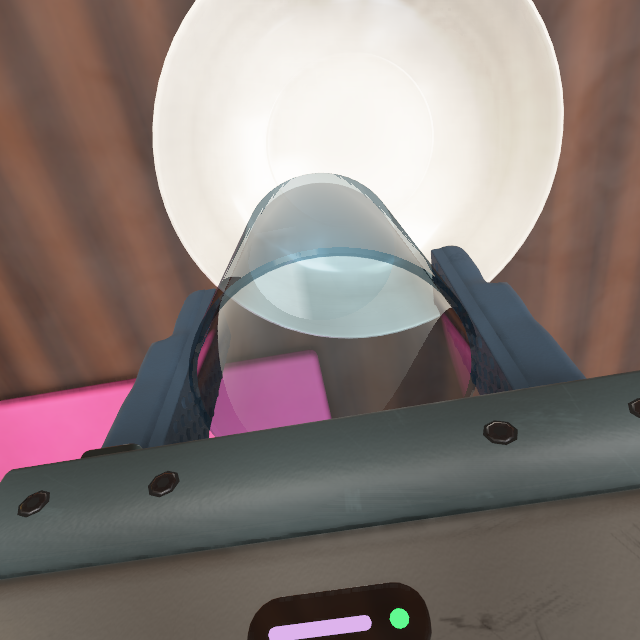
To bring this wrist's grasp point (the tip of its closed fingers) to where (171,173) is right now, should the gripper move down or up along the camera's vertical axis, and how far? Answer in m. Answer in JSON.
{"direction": "up", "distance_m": 0.058}

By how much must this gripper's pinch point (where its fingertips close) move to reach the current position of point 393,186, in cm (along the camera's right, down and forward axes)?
(3.9, -6.6, 10.4)

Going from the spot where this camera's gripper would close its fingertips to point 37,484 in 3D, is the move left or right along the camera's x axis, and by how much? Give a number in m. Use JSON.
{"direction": "left", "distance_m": 0.048}

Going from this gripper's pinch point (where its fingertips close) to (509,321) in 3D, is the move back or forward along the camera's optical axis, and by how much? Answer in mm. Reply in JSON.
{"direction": "back", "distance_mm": 50}

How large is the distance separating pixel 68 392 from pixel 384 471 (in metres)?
0.33

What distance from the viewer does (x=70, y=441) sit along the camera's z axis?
0.35m

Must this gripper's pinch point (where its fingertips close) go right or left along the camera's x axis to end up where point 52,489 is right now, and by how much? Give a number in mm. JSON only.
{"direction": "left", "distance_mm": 44}

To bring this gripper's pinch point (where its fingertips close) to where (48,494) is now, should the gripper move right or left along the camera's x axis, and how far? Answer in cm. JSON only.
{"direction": "left", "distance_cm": 4.5}

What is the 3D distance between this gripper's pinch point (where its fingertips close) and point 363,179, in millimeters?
124

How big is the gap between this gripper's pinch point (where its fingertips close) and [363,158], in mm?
125

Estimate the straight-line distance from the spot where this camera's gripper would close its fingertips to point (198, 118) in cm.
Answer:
12.4

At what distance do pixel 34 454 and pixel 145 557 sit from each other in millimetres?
355

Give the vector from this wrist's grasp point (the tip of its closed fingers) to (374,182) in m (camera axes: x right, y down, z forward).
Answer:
(0.028, -0.067, 0.102)

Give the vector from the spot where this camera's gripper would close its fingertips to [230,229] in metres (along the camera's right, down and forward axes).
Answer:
(-0.050, -0.040, 0.095)

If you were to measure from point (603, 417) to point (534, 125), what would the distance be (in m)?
0.19

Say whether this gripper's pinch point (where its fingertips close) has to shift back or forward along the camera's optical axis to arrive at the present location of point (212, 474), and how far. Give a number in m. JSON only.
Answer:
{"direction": "back", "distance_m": 0.091}

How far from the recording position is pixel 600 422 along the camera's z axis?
0.07 metres

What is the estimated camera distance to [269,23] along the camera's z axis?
216mm

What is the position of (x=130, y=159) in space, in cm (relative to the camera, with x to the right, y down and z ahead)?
(-10.3, -8.8, 26.2)

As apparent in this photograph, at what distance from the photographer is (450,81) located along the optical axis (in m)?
0.24
